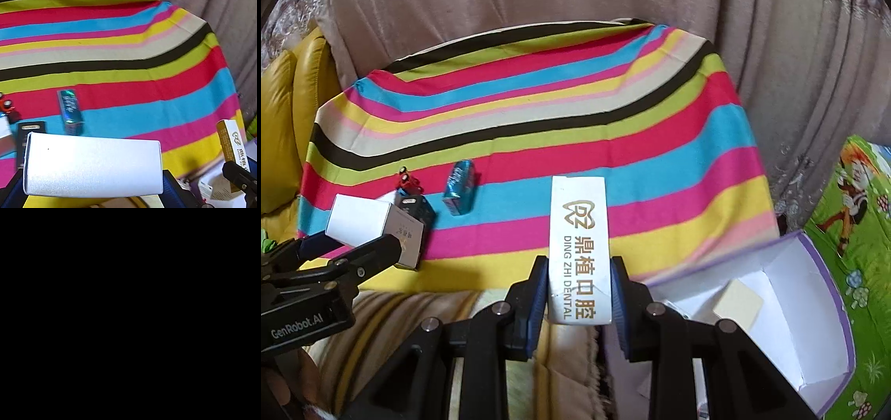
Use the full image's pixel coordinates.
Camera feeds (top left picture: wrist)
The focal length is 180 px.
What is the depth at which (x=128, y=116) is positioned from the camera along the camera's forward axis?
0.304 m

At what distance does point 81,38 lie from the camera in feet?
1.584

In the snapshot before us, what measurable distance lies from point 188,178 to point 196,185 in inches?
0.74

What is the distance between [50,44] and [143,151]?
42.1 cm

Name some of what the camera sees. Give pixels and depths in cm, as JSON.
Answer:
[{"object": "plain white box", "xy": [93, 166], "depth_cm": 9.2}]

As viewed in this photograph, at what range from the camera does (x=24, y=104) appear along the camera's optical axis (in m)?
0.259

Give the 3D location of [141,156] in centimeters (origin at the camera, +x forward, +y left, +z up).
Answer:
(10.4, -0.9, -3.2)

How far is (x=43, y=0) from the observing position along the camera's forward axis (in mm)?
466

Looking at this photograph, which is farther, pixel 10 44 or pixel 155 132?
pixel 10 44

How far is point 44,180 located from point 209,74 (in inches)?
16.65

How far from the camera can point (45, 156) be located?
0.279ft

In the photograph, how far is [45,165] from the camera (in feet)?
0.271

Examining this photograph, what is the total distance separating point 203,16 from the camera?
1.888 ft

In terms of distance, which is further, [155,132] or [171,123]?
[171,123]

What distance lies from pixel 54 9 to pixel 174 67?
0.426 m

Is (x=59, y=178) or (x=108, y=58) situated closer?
(x=59, y=178)

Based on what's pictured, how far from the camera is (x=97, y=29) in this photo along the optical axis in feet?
1.754

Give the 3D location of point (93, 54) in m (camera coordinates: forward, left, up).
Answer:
(0.425, 0.082, 0.124)
